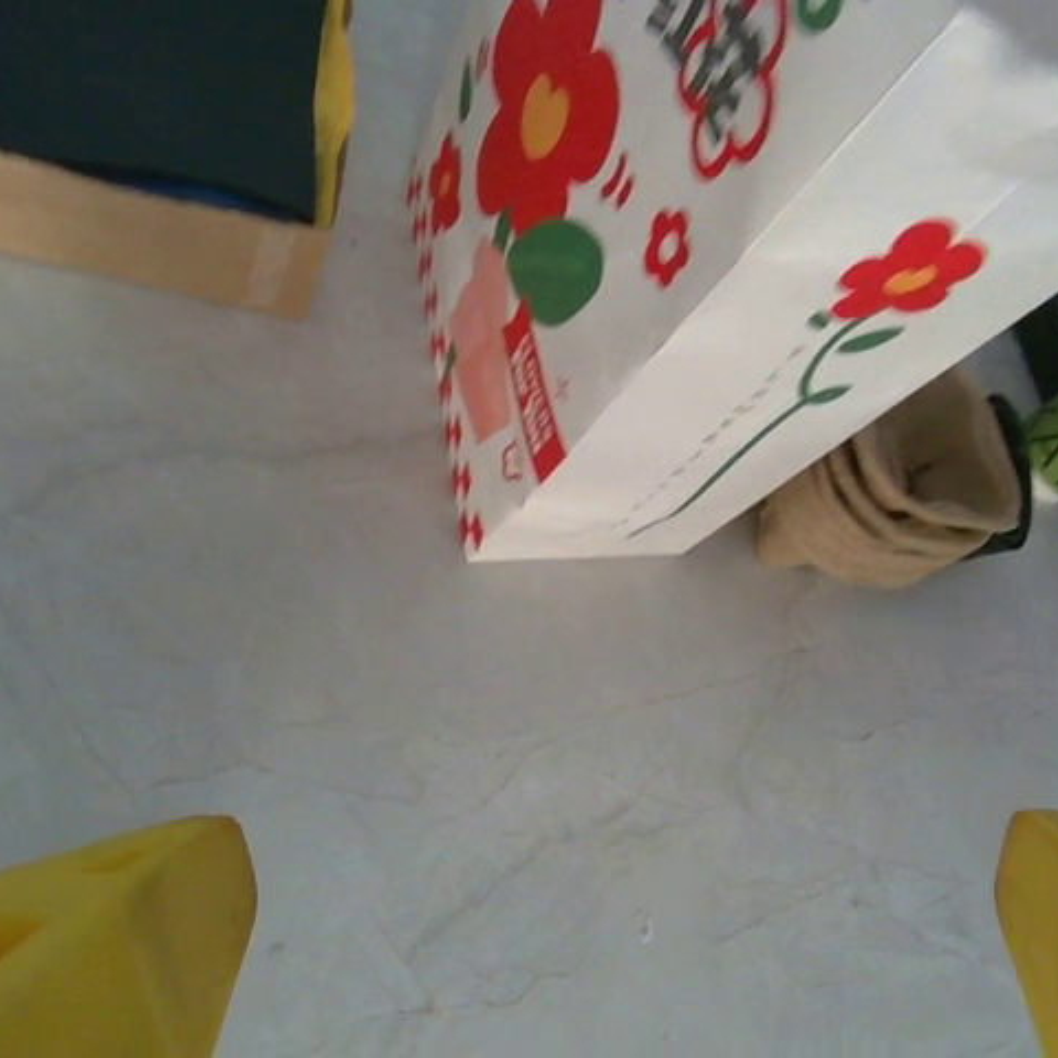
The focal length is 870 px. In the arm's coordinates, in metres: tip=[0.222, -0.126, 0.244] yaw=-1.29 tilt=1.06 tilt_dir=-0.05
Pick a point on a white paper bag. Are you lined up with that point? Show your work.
White paper bag: pixel (713, 225)
Going straight down, the gripper lands at: (246, 967)
Gap right in the image ≈ 0.050 m
Gap up in the image ≈ 0.162 m
Image right, in the arm's axes = (cos(yaw), sin(yaw)) = (cos(-1.29), sin(-1.29)) = (0.277, -0.961)
Image up, in the arm's axes = (-sin(yaw), cos(yaw)) = (0.961, 0.277)
Move = gap right · image right + gap up · image up = 0.050 · (0.277, -0.961) + 0.162 · (0.961, 0.277) = (0.170, -0.003) m
Target = tip + move = (0.222, -0.126) + (0.170, -0.003) = (0.392, -0.129) m
Length of the move = √(0.170² + (-0.003)²) = 0.170 m
Lined up (within 0.02 m)? 0.170 ≥ 0.02, so no
